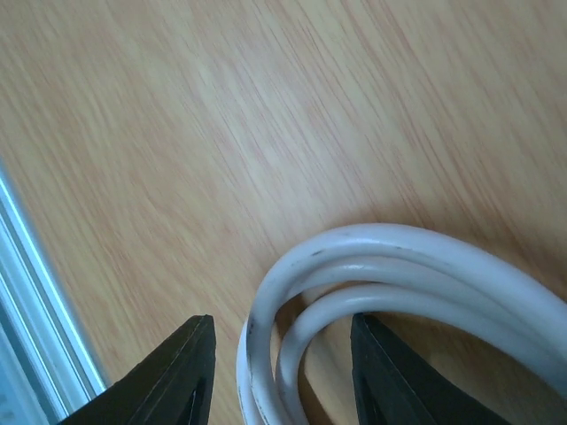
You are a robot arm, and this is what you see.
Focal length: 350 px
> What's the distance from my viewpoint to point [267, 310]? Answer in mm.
approx. 98 mm
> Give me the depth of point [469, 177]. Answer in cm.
approx. 7.6 cm
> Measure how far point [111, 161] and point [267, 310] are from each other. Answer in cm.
approx. 8.4 cm
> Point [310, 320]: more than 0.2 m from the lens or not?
no
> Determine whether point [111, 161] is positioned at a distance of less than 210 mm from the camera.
yes
